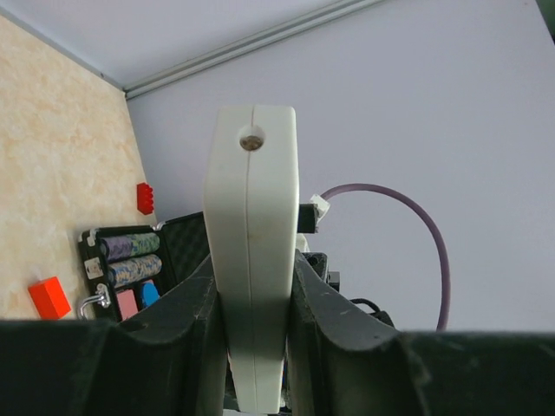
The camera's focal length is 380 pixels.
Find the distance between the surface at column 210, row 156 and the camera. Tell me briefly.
3.3 inches.
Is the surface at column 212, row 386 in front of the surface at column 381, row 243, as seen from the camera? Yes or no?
Yes
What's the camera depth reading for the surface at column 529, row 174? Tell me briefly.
Maybe 31.9 inches.
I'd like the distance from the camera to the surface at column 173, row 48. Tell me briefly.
Around 33.3 inches.
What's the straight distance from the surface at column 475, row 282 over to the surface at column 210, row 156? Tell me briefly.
Best guess: 34.3 inches.
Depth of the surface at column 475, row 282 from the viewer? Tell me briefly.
Roughly 32.2 inches.
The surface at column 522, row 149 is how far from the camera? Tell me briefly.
The depth is 32.1 inches.
